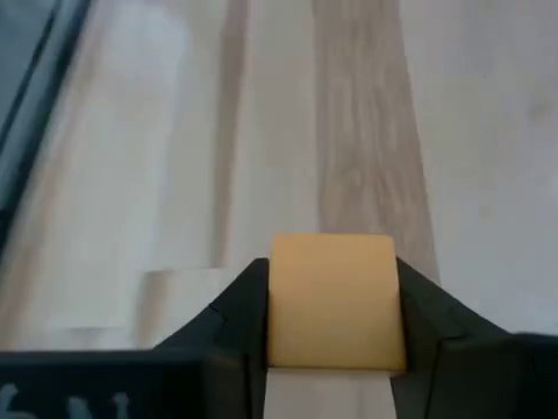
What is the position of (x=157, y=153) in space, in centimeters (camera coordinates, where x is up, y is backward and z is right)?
(3.2, -21.2, -6.8)

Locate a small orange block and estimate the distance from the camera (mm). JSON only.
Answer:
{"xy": [333, 305], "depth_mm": 84}

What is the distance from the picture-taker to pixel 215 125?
0.21 m

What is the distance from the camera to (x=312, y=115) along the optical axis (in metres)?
0.19

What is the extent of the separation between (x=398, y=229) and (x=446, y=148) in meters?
0.04

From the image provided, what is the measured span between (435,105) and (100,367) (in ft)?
0.56

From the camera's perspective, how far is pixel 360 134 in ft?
0.57

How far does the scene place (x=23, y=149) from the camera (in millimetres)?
255

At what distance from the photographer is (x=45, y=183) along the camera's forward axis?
23.2cm

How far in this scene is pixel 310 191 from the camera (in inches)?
6.68

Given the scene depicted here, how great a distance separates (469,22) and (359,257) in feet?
0.51

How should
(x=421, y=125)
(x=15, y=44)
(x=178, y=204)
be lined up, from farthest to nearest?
(x=15, y=44)
(x=178, y=204)
(x=421, y=125)

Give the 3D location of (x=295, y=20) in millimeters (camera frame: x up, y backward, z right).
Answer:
(111, -221, 10)

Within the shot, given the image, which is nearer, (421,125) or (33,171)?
(421,125)

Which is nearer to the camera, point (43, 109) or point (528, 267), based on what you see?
point (528, 267)

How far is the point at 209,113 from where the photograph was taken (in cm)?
21.1

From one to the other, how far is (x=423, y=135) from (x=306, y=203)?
59 millimetres

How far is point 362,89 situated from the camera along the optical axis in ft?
0.61
